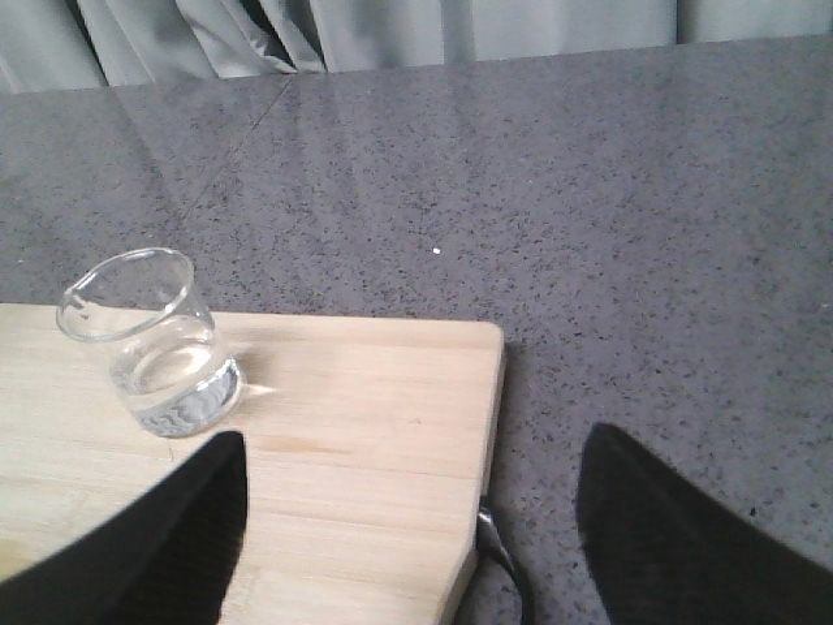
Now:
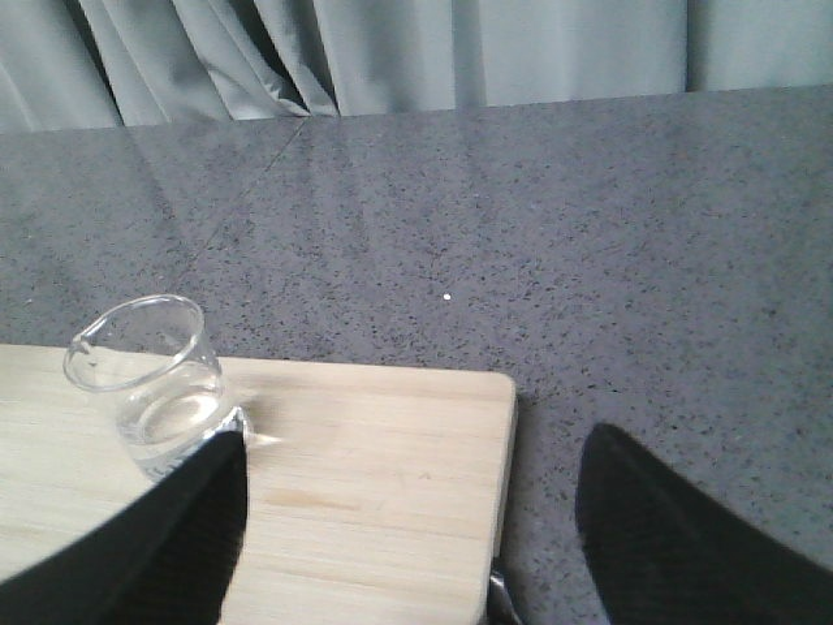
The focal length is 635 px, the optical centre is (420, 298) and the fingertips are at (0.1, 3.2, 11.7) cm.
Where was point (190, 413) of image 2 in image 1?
[184, 365]
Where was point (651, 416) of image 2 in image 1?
[636, 361]
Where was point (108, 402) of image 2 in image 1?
[102, 354]
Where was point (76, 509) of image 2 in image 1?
[74, 460]
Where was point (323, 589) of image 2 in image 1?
[317, 528]
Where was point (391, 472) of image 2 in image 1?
[382, 417]
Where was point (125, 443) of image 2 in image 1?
[120, 393]
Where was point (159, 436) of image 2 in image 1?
[153, 386]
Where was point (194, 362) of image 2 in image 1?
[187, 316]
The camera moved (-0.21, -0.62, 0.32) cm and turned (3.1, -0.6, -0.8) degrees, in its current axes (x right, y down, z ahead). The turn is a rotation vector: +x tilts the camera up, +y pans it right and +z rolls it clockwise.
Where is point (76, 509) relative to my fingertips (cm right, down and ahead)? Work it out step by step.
Match in image 1: (74, 460)
Lens distortion: small
Corrected for the turn = (74, 460) rotated by (-3.1, 0.6, 0.8) degrees = (75, 491)
Shift in y = 491 - 509 = -18 px
Pixels from centre = 491 - 298 = 193 px
Depth = (focal length * move down - pixels from centre * move ahead) / shift = (635 * (-0.62) - 193 * 0.32) / (-18) = (-393.7 - 61.76) / (-18) = -455.46 / (-18) = 25.3 cm
Right of the camera ~ -13.6 cm
Down from the camera ~ 8.3 cm
From the fingertips = (right, down, depth) - fingertips = (-13.6, 8.3, 25.3) - (0.1, 3.2, 11.7) = (-13.7, 5.1, 13.6) cm
Between the fingers? no
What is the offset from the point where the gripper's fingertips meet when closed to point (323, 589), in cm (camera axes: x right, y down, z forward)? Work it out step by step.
Match in image 1: (317, 528)
Lens distortion: small
Corrected for the turn = (317, 528) rotated by (-3.1, 0.6, 0.8) degrees = (318, 566)
Shift in y = 566 - 589 = -23 px
Pixels from centre = 566 - 298 = 268 px
Depth = (focal length * move down - pixels from centre * move ahead) / shift = (635 * (-0.62) - 268 * 0.32) / (-23) = (-393.7 - 85.76) / (-23) = -479.46 / (-23) = 20.8 cm
Right of the camera = (x - centre x) * depth / focal length = (323 - 420) * 20.8 / 635 = -3.2 cm
Down from the camera = (y - centre y) * depth / focal length = (589 - 298) * 20.8 / 635 = 9.5 cm
From the fingertips = (right, down, depth) - fingertips = (-3.2, 9.5, 20.8) - (0.1, 3.2, 11.7) = (-3.3, 6.3, 9.1) cm
Between the fingers? no
